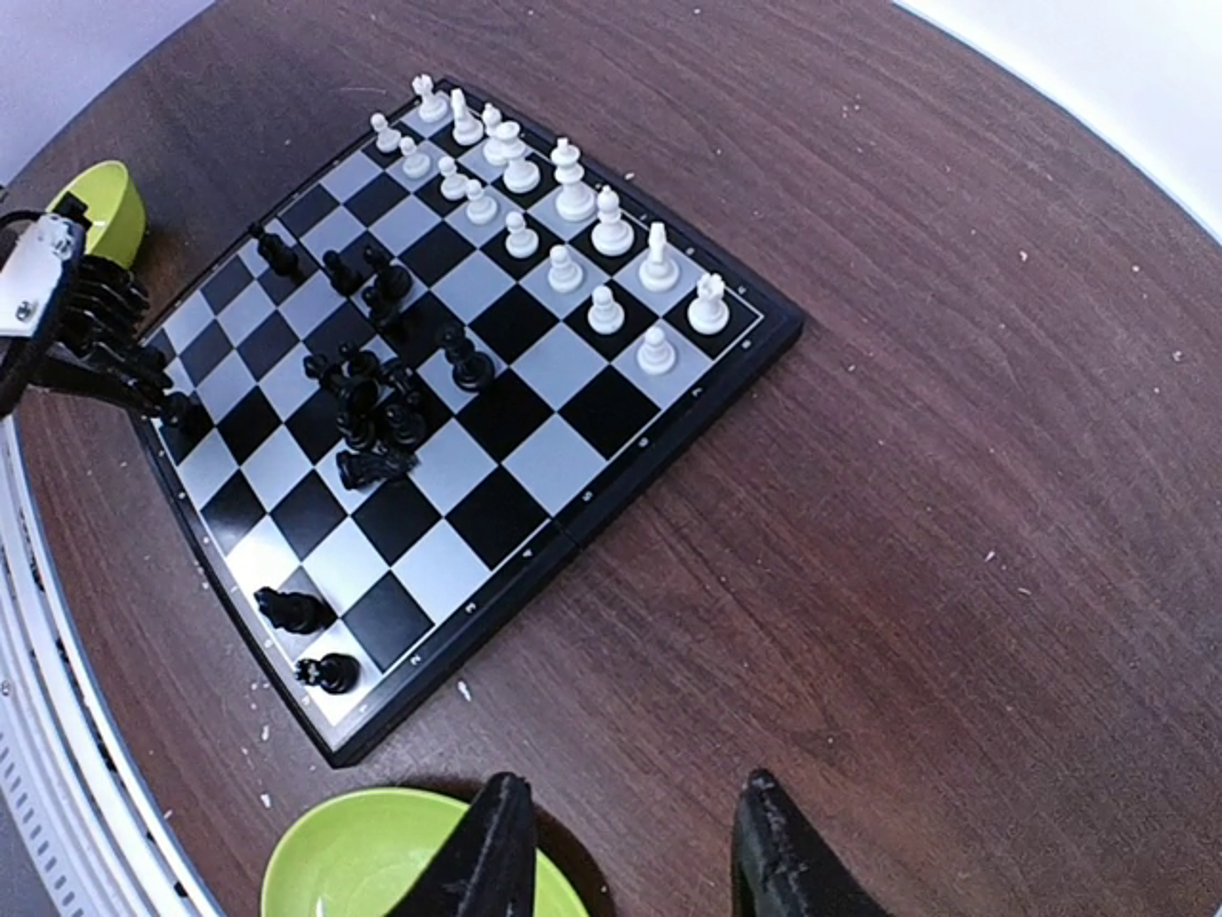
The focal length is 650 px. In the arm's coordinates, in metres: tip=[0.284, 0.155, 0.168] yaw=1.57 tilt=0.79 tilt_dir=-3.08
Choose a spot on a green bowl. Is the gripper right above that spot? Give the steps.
Green bowl: at (350, 858)
Going straight down, the gripper lands at: (655, 739)
Gap right in the image ≈ -0.129 m
Gap up in the image ≈ -0.060 m
Image right, in the arm's axes = (cos(yaw), sin(yaw)) = (cos(1.57), sin(1.57)) = (0.001, 1.000)
Image up, in the arm's axes = (-sin(yaw), cos(yaw)) = (-1.000, 0.001)
Move = gap right × image right + gap up × image up = -0.129 × (0.001, 1.000) + (-0.060) × (-1.000, 0.001) = (0.060, -0.129) m
New position = tip + move = (0.284, 0.155) + (0.060, -0.129) = (0.344, 0.026) m
Length of the move = √(0.060² + (-0.129)²) = 0.142 m
Lined up (within 0.02 m)? 0.142 ≥ 0.02, so no
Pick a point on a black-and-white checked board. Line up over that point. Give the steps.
Black-and-white checked board: at (422, 562)
Going straight down, the gripper lands at: (655, 739)
Gap right in the image ≈ -0.092 m
Gap up in the image ≈ 0.071 m
Image right, in the arm's axes = (cos(yaw), sin(yaw)) = (cos(1.57), sin(1.57)) = (0.001, 1.000)
Image up, in the arm's axes = (-sin(yaw), cos(yaw)) = (-1.000, 0.001)
Move = gap right × image right + gap up × image up = -0.092 × (0.001, 1.000) + 0.071 × (-1.000, 0.001) = (-0.071, -0.092) m
New position = tip + move = (0.284, 0.155) + (-0.071, -0.092) = (0.213, 0.063) m
Length of the move = √((-0.071)² + (-0.092)²) = 0.116 m
Already lined up (within 0.02 m)? 0.116 ≥ 0.02, so no
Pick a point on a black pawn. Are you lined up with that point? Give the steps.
Black pawn: at (333, 673)
Going straight down, the gripper lands at: (655, 739)
Gap right in the image ≈ -0.126 m
Gap up in the image ≈ 0.022 m
Image right, in the arm's axes = (cos(yaw), sin(yaw)) = (cos(1.57), sin(1.57)) = (0.001, 1.000)
Image up, in the arm's axes = (-sin(yaw), cos(yaw)) = (-1.000, 0.001)
Move = gap right × image right + gap up × image up = -0.126 × (0.001, 1.000) + 0.022 × (-1.000, 0.001) = (-0.022, -0.126) m
New position = tip + move = (0.284, 0.155) + (-0.022, -0.126) = (0.262, 0.029) m
Length of the move = √((-0.022)² + (-0.126)²) = 0.128 m
Lined up (within 0.02 m)? 0.128 ≥ 0.02, so no
